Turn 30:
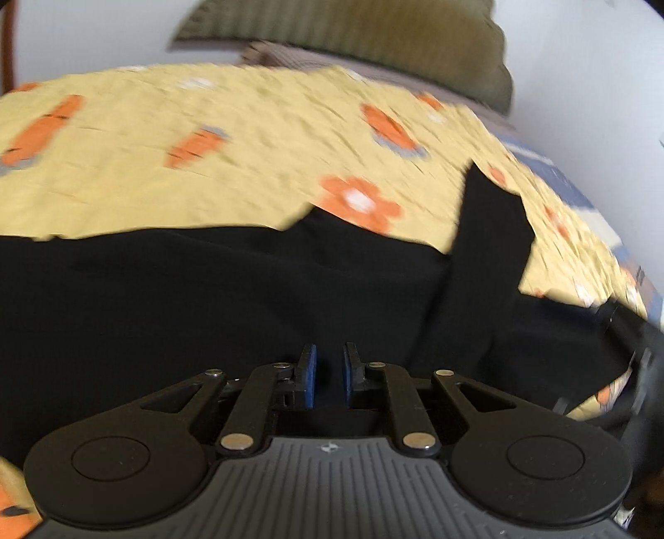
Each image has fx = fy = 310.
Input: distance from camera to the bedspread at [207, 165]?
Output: 27.8 centimetres.
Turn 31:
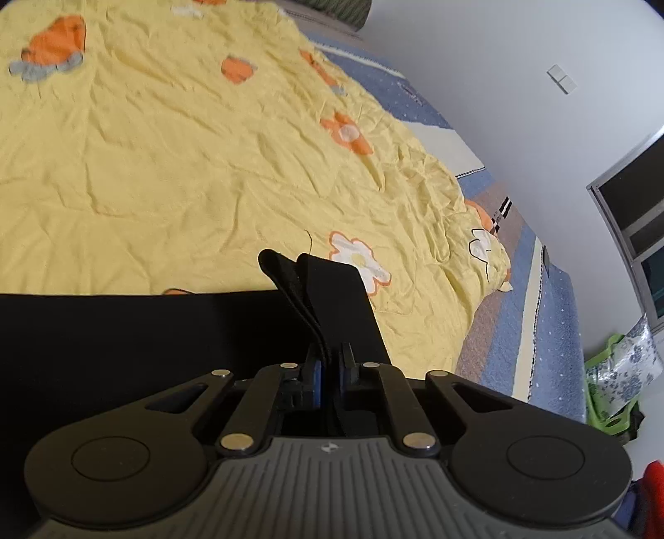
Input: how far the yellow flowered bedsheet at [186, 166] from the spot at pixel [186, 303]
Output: 11.2 centimetres.
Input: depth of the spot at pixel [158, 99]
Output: 21.8 centimetres.
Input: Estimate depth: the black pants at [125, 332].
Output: 13.0 centimetres.
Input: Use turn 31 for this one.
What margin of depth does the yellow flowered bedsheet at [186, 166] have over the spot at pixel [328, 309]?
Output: 4.8 centimetres.
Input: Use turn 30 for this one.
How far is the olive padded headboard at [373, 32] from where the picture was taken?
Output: 100.7 centimetres.
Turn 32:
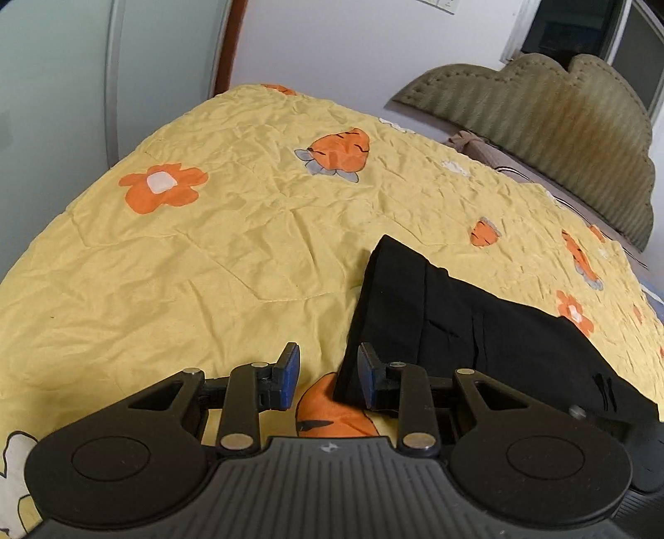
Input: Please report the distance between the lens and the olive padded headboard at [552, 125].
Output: 99.1 centimetres.
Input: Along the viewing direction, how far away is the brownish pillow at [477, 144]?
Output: 106.4 centimetres.
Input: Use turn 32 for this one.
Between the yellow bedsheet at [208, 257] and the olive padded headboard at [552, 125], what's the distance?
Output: 148.0 centimetres.
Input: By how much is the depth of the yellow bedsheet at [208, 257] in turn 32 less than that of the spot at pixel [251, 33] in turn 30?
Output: 63.2 centimetres.
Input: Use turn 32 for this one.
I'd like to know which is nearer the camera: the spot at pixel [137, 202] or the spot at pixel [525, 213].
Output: The spot at pixel [137, 202].
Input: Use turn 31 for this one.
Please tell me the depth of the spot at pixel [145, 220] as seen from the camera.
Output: 17.0 centimetres.
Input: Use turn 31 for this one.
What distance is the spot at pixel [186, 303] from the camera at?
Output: 16.1 centimetres.
